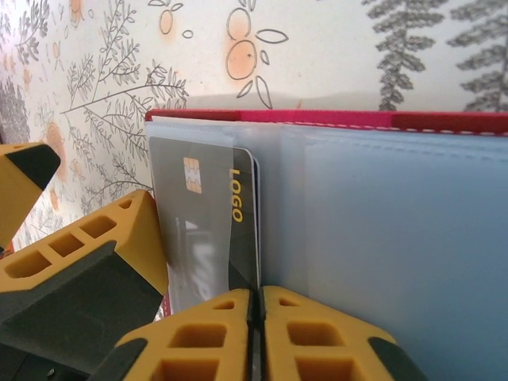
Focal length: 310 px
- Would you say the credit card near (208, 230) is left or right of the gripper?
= left
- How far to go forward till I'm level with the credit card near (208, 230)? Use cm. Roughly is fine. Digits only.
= 2
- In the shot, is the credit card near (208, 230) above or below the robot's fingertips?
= above
